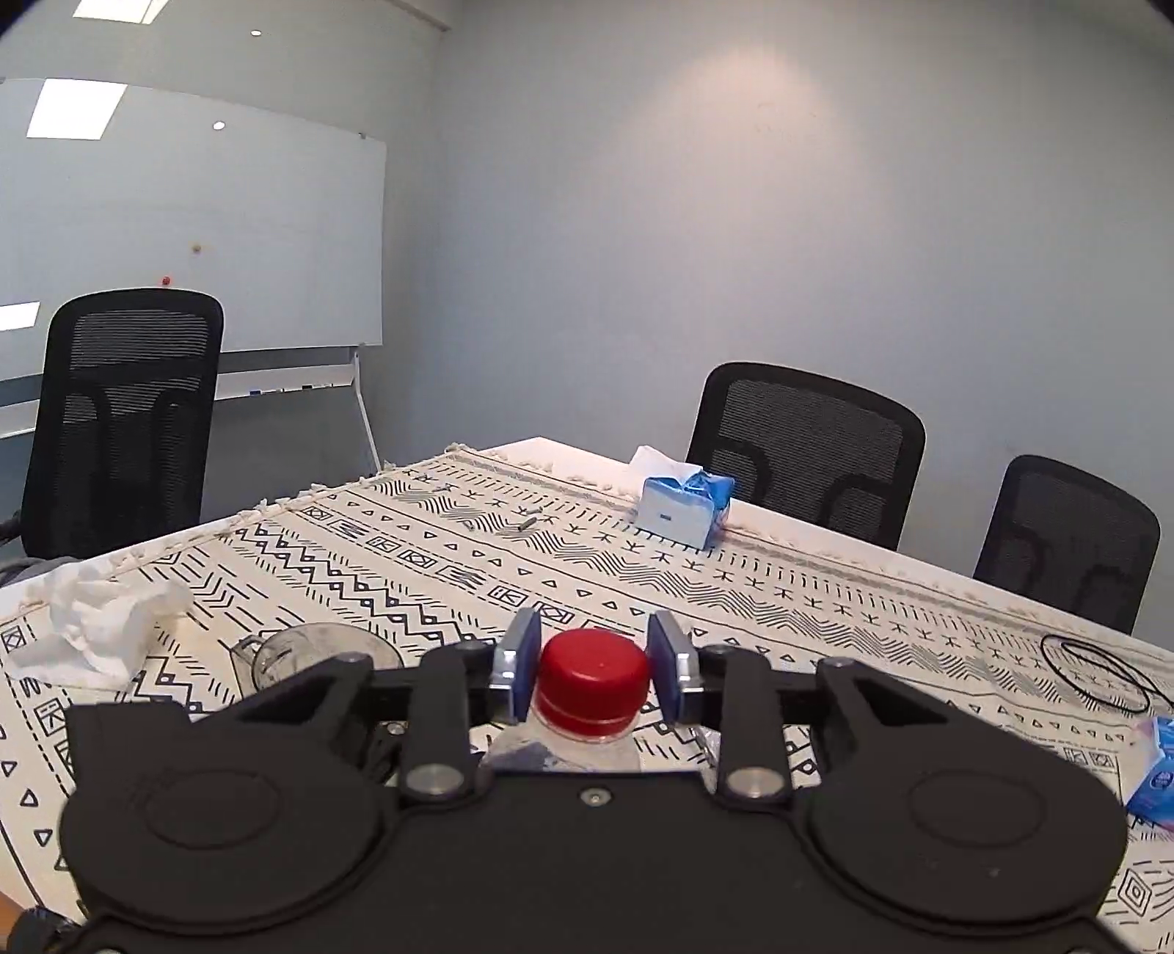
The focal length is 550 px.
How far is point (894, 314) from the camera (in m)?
1.397
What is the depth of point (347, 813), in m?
0.047
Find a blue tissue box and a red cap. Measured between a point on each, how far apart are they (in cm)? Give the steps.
Blue tissue box: pixel (679, 511), depth ≈ 69.1 cm
Red cap: pixel (593, 674), depth ≈ 11.7 cm
Difference across the image ≈ 10.9 cm
Depth difference = 69.1 − 11.7 = 57.4 cm
Straight-line distance = √(difference across the image² + depth difference²) = √(10.9² + 57.4²) = 58.4 cm
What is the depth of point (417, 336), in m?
2.125
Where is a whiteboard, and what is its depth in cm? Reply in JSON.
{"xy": [263, 213], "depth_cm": 140.4}
